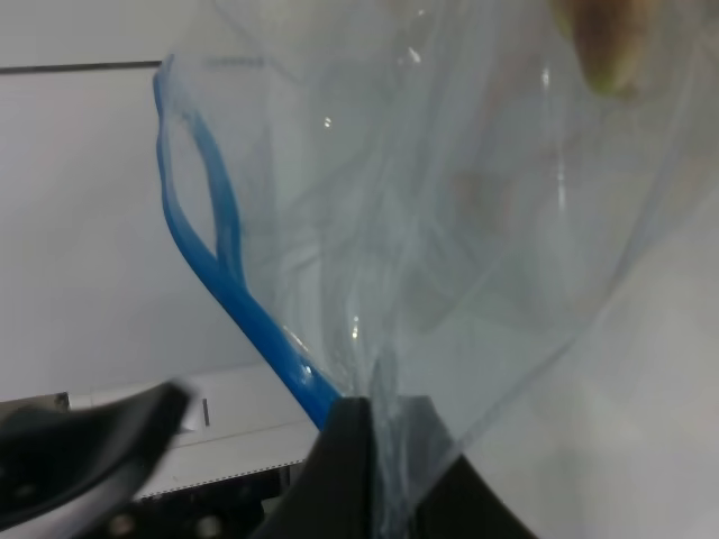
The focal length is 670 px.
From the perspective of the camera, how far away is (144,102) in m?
0.637

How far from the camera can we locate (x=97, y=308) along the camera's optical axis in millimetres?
694

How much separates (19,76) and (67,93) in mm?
41

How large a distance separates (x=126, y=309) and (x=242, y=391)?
274 mm

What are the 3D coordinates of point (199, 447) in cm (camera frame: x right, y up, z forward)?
(-21.9, -24.1, 94.5)

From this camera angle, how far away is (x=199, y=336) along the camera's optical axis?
0.742 meters

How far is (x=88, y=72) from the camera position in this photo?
0.616 m

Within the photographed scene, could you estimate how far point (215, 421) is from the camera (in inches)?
36.96

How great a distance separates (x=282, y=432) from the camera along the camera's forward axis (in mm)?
978

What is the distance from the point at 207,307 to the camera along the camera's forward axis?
0.730 metres

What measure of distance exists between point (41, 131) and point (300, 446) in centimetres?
57.2

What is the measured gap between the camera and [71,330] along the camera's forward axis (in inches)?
27.35

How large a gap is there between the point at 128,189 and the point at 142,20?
155 mm

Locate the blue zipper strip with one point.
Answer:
(230, 290)

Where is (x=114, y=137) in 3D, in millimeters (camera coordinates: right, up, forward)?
(-228, 128, 640)
